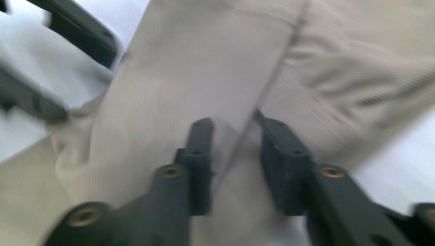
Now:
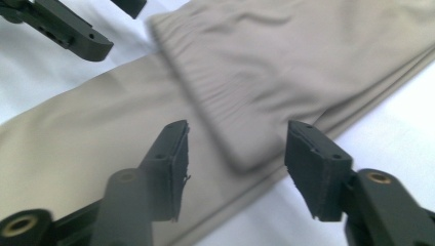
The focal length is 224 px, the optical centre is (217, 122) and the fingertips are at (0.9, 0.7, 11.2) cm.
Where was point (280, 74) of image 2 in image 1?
[342, 50]
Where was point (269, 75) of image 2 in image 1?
[328, 52]
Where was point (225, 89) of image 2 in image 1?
[276, 73]
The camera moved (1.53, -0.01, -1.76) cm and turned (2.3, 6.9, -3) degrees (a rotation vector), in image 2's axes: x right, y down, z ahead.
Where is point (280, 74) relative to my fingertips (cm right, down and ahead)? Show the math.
Same point in image 1: (342, 50)
Lens distortion: small
With the camera's turn undone = (342, 50) rotated by (-2.3, -6.9, 3) degrees = (311, 69)
Shift in x = 311 − 280 = 31 px
Pixels from centre = 311 − 217 = 94 px
Depth = (focal length × move right − pixels from centre × move ahead) ÷ shift = (224 × 1.53 − 94 × (-1.76)) ÷ 31 = (342.72 − (-165.44)) ÷ 31 = 508.16 ÷ 31 = 16.4 cm
Right of the camera = (x − centre x) × depth ÷ focal length = (280 − 217) × 16.4 ÷ 224 = 4.6 cm
Down from the camera = (y − centre y) × depth ÷ focal length = (74 − 122) × 16.4 ÷ 224 = -3.5 cm
Offset = (right, down, depth) − fingertips = (4.6, -3.5, 16.4) − (0.9, 0.7, 11.2) = (3.7, -4.2, 5.2) cm
Between the fingers? no
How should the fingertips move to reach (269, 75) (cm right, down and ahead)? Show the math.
Same point in image 1: (328, 52)
Lens distortion: small
With the camera's turn undone = (328, 52) rotated by (-2.3, -6.9, 3) degrees = (298, 70)
Shift in x = 298 − 269 = 29 px
Pixels from centre = 298 − 217 = 81 px
Depth = (focal length × move right − pixels from centre × move ahead) ÷ shift = (224 × 1.53 − 81 × (-1.76)) ÷ 29 = (342.72 − (-142.56)) ÷ 29 = 485.28 ÷ 29 = 16.7 cm
Right of the camera = (x − centre x) × depth ÷ focal length = (269 − 217) × 16.7 ÷ 224 = 3.9 cm
Down from the camera = (y − centre y) × depth ÷ focal length = (75 − 122) × 16.7 ÷ 224 = -3.5 cm
Offset = (right, down, depth) − fingertips = (3.9, -3.5, 16.7) − (0.9, 0.7, 11.2) = (3.0, -4.2, 5.5) cm
Between the fingers? no
